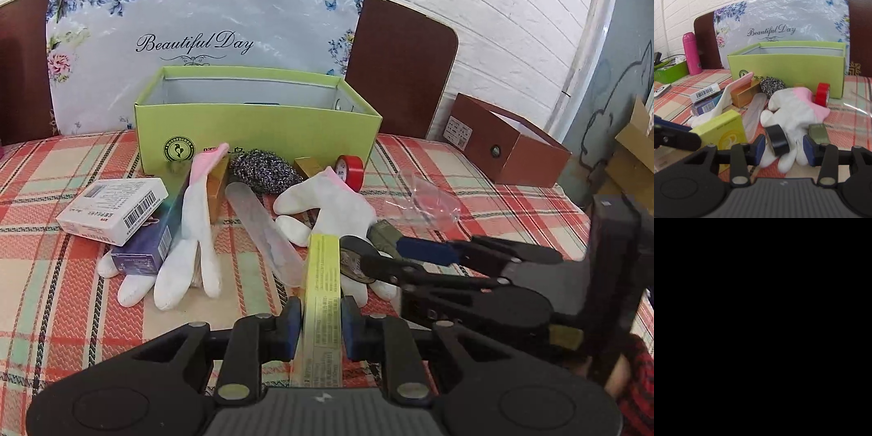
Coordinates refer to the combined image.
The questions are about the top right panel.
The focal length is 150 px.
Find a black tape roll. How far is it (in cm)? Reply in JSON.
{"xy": [778, 139], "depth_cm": 17.5}
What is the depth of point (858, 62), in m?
0.39
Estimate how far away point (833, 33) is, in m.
0.37
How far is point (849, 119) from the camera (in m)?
0.24
